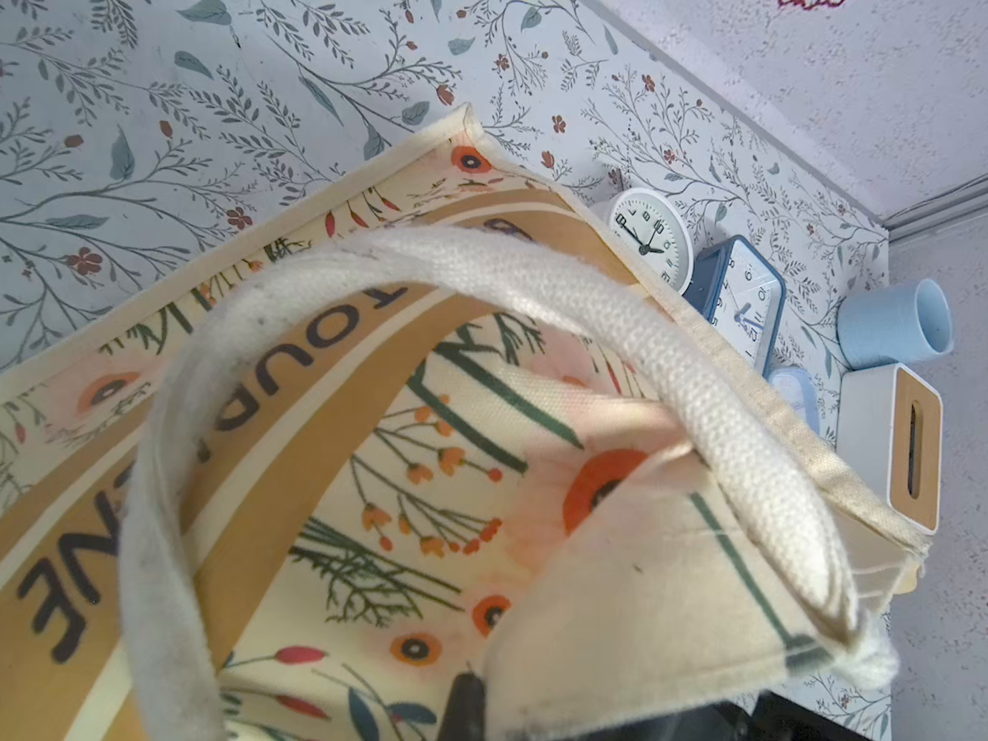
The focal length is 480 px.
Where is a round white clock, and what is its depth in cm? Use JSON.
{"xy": [639, 212], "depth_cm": 41.2}
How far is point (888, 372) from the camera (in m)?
0.59
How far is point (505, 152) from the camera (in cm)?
40.8
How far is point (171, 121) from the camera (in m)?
0.30
